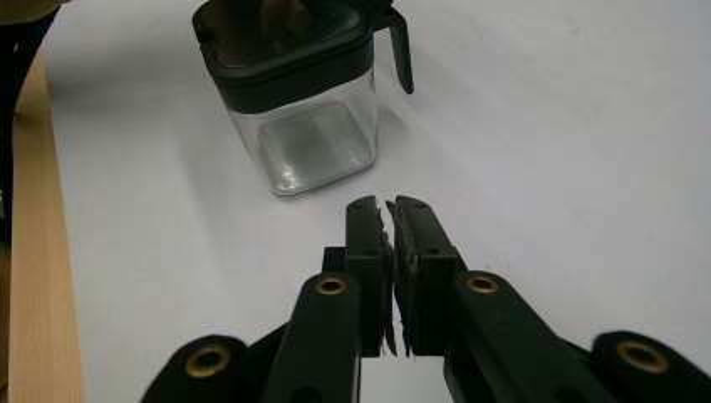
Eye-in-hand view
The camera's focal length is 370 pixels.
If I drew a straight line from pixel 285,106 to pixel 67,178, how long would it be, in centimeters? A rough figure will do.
about 18cm
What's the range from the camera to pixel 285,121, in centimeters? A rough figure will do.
about 17cm
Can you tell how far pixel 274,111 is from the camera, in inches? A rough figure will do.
about 6in
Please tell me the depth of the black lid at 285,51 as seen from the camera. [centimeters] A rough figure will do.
about 15cm
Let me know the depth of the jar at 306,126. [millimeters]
about 174mm
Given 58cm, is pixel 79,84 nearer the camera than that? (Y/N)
Y
